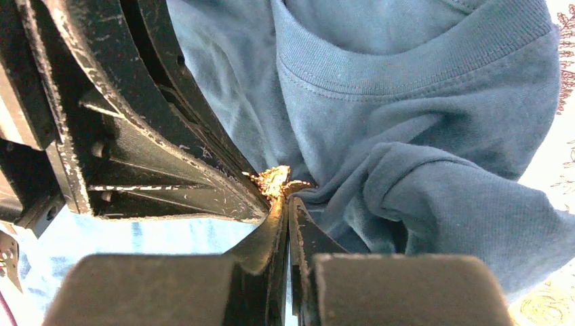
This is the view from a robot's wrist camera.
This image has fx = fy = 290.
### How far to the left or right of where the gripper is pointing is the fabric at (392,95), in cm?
4.4 cm to the right.

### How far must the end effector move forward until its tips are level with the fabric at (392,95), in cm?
2.1 cm.

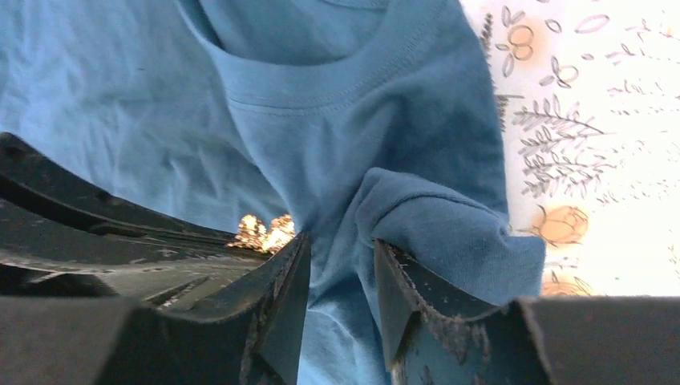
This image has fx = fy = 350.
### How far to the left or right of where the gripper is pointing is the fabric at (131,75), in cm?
14.3 cm to the left.

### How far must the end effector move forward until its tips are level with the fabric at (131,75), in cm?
13.0 cm.

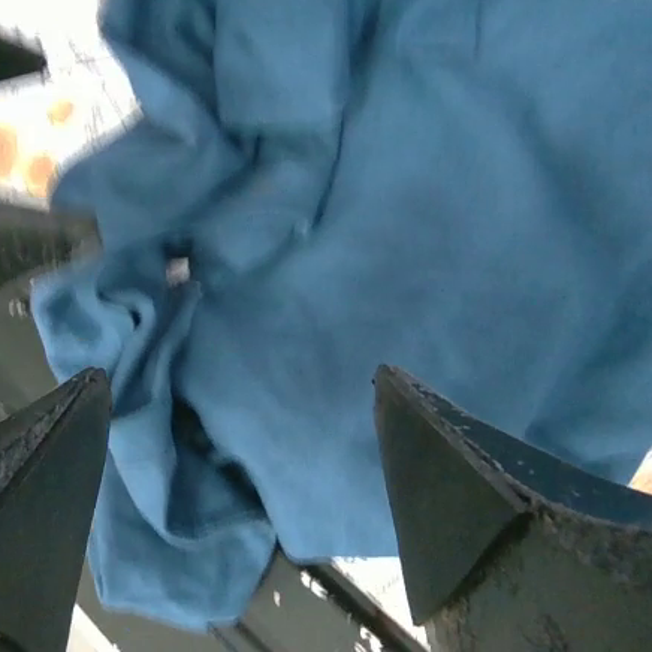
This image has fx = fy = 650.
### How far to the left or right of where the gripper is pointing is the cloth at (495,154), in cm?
10.8 cm to the right.

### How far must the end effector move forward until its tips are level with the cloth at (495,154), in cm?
14.2 cm.

